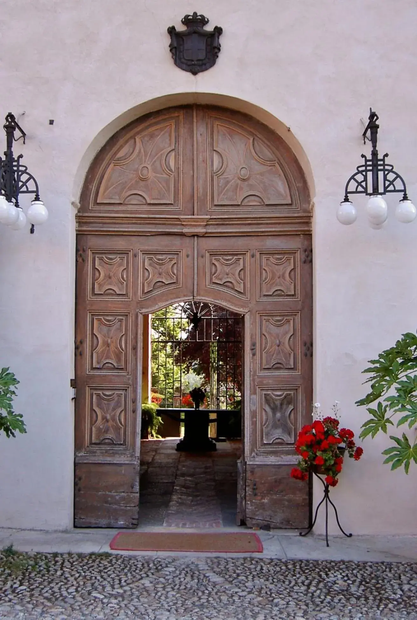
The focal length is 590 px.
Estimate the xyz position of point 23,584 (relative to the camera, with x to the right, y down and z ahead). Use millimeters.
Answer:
(-1283, 1902, 4059)

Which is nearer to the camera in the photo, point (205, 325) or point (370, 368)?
point (370, 368)

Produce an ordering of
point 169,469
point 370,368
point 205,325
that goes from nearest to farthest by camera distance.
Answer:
point 370,368 < point 169,469 < point 205,325

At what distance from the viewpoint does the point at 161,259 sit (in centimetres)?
553

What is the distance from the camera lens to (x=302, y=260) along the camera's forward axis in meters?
5.53

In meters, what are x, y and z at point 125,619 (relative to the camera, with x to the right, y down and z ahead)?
(-0.51, 1.91, 3.62)

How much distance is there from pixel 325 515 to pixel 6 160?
13.5 feet

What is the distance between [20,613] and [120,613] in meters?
0.62

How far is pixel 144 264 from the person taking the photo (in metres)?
5.53

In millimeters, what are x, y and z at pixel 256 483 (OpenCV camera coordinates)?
(442, 1586, 5359)

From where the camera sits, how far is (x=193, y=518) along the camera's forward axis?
5680mm

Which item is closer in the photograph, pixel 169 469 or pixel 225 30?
pixel 225 30

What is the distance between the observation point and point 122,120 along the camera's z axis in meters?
5.52

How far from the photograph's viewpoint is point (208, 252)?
5.55 metres

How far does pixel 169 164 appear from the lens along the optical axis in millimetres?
5637

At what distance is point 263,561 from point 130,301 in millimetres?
2531

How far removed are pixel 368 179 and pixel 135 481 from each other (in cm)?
348

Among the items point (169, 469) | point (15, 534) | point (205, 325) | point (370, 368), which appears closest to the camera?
point (370, 368)

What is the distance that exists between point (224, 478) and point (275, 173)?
4.00m

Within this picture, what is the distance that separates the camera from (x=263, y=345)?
18.0 ft

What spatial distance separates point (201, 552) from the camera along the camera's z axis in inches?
188

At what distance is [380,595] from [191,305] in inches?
322

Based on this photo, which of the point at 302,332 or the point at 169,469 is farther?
the point at 169,469
